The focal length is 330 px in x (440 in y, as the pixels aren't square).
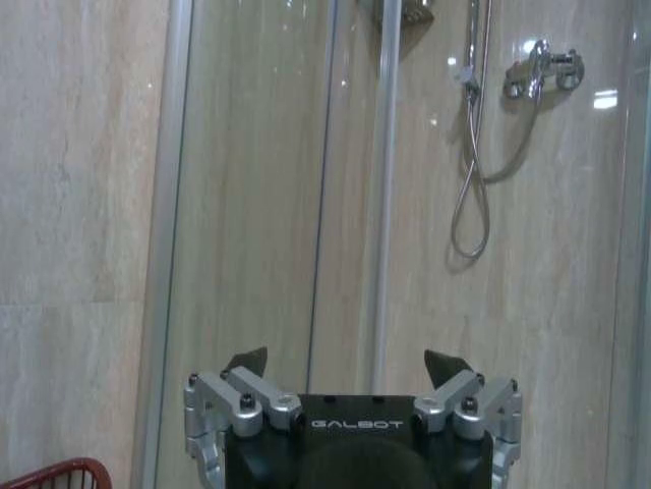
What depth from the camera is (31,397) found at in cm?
50.5

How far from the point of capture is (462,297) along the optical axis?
1061 millimetres

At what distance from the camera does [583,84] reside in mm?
934

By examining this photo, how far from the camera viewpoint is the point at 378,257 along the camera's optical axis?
452 millimetres

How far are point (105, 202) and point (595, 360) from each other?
115.5 cm

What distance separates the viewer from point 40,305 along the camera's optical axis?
1.664 ft

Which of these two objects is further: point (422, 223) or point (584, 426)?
point (422, 223)

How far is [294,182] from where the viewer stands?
3.084ft

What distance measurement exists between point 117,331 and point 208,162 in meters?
0.29

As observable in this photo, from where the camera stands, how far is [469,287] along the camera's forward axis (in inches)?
41.44

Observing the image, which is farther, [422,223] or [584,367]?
[422,223]

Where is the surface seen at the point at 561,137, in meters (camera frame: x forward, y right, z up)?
(0.951, 0.688, 0.243)

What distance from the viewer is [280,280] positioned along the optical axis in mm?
918

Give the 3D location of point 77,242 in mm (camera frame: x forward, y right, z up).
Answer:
(539, -399, 7)

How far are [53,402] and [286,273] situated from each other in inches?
21.07

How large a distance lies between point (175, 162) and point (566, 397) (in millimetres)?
1061

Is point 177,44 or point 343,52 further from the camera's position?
point 343,52
